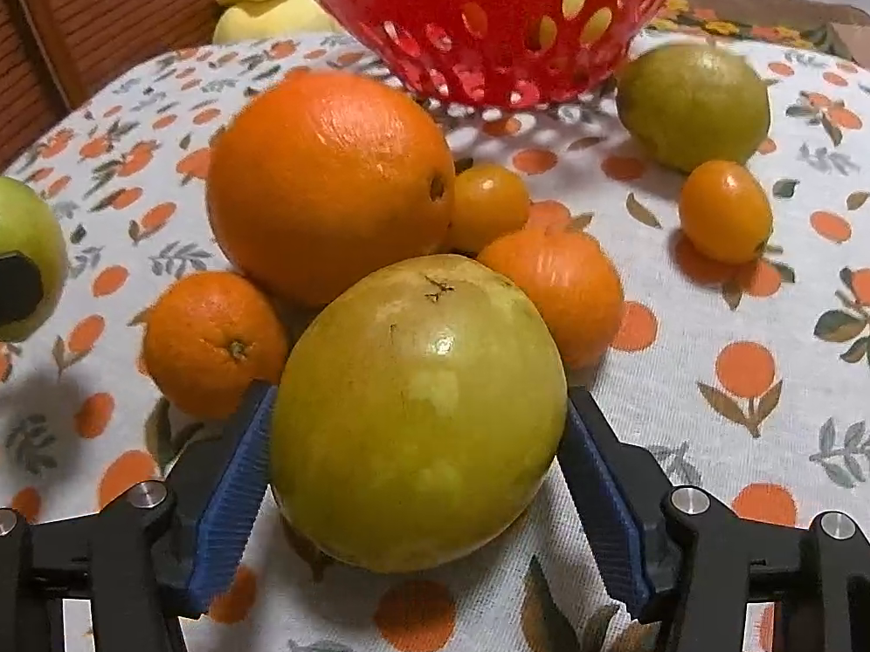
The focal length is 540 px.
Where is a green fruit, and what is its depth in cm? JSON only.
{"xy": [419, 410], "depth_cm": 8.9}
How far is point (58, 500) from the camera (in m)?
0.146
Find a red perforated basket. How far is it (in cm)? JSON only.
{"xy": [516, 36], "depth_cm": 21.7}
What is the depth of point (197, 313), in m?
0.147
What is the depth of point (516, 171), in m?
0.243
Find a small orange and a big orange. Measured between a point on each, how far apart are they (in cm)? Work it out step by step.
Small orange: at (725, 209), depth: about 16.4 cm
Big orange: at (332, 178), depth: about 14.4 cm
Offset in the image plane: about 12.9 cm
Depth offset = 16.4 - 14.4 = 2.0 cm
Total distance = sqrt(offset in the image plane^2 + depth offset^2) = sqrt(12.9^2 + 2.0^2) = 13.1 cm
